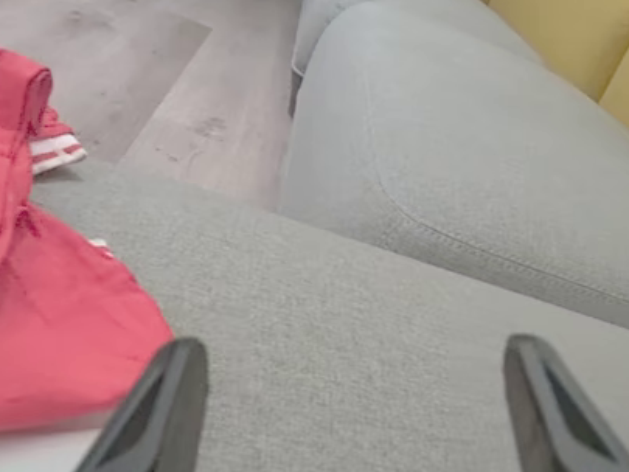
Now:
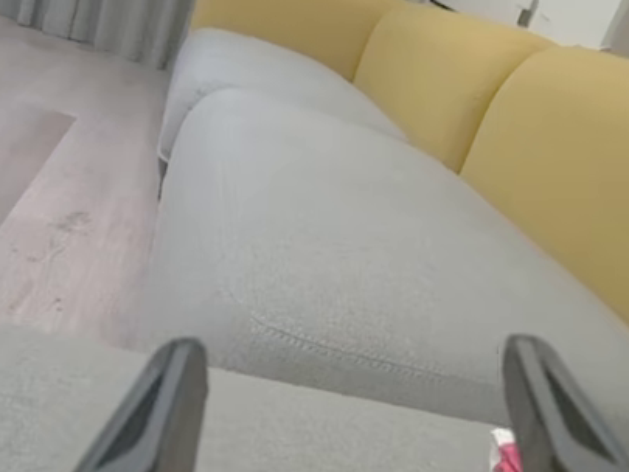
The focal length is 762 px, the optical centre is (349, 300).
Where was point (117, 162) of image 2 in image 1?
[250, 73]
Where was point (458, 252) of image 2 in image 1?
[604, 173]
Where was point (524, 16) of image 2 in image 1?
out of view
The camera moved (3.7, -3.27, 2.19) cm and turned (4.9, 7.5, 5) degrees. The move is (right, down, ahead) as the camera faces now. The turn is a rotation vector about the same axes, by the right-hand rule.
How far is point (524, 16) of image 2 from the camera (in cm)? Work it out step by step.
Same point in image 1: out of view, so can't triangulate
Depth ~ 230.8 cm
